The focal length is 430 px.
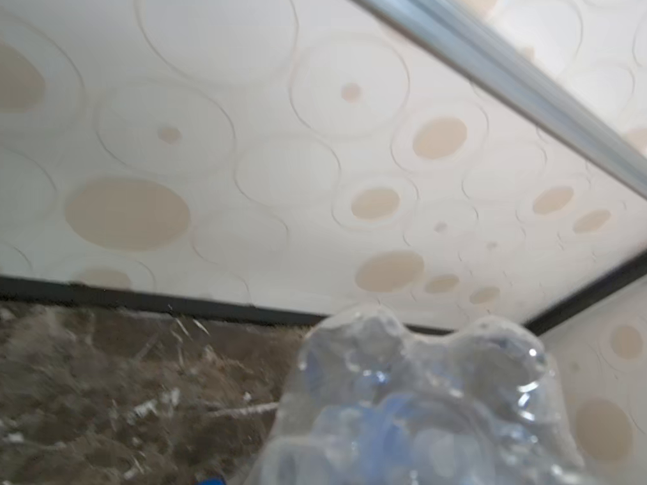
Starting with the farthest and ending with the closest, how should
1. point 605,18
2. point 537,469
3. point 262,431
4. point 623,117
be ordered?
point 262,431, point 623,117, point 605,18, point 537,469

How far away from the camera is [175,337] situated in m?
0.529

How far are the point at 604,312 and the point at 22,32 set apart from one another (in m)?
0.885

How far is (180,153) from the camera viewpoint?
0.413m

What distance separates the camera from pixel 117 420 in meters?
0.460

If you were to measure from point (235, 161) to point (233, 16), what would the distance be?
137 millimetres

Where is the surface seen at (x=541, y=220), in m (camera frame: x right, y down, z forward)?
(0.318, -0.029, 0.574)

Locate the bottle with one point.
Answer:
(423, 471)

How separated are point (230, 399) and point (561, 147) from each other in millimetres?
467

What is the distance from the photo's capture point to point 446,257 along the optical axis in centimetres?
62.4

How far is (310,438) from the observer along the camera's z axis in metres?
0.077

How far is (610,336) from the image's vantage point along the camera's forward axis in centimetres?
72.8

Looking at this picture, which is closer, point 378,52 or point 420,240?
point 378,52

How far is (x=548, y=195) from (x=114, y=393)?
0.539m

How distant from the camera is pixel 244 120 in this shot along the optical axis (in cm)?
39.2

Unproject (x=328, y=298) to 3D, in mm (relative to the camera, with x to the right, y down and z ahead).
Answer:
(14, 78, 661)

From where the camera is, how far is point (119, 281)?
1.774 feet

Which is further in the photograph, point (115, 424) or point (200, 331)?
point (200, 331)
